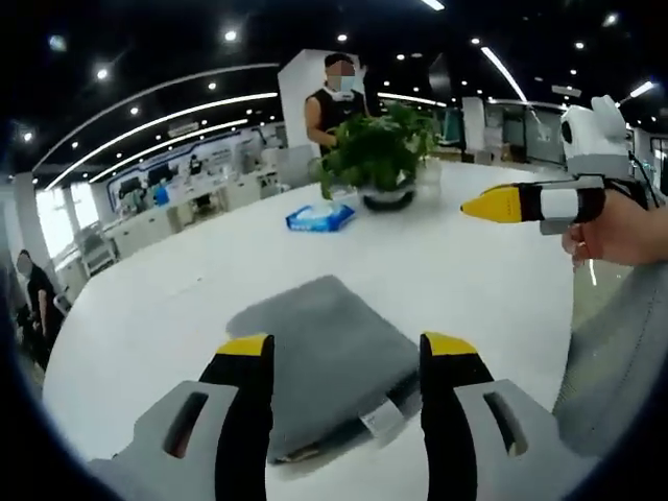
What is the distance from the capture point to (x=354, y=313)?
0.244m

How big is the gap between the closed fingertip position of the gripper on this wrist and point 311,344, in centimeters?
11.2

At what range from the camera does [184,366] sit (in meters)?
0.213

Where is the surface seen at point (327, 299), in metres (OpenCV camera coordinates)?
(-0.020, 0.070, 0.268)

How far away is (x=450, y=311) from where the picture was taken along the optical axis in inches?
10.34

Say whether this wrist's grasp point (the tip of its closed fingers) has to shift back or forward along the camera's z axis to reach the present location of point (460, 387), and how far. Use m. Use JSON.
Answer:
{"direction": "back", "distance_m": 0.066}

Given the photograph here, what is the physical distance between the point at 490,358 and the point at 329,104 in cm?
152.7

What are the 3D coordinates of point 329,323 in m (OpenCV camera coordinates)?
(-0.016, 0.090, 0.236)

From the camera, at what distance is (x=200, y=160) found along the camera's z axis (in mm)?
4230

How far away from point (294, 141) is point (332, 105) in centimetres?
232.3

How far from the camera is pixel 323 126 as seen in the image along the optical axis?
1.316 meters

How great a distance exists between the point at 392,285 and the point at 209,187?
9.656 ft

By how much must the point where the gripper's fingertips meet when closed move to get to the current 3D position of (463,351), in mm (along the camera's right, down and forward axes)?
(58, 0, -42)

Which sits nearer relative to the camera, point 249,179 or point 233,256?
point 233,256

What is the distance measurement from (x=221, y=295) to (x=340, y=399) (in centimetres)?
31.2

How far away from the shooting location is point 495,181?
86.5 centimetres

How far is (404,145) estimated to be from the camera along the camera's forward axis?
1.636 ft

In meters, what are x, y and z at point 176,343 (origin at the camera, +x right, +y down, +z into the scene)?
(-0.266, 0.163, 0.251)

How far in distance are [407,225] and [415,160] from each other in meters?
0.166

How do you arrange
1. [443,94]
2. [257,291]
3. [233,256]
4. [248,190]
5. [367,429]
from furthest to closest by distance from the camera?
[248,190] → [443,94] → [233,256] → [257,291] → [367,429]

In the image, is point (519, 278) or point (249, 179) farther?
point (249, 179)

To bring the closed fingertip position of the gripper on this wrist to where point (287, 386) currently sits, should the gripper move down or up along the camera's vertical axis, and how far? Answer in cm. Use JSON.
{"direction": "down", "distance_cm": 8.6}

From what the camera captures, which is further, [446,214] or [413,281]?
[446,214]

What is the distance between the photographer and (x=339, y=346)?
20.9 centimetres

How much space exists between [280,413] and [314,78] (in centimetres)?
333.5

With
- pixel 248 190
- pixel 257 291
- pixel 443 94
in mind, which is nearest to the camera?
pixel 257 291

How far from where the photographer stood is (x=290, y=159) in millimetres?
2158
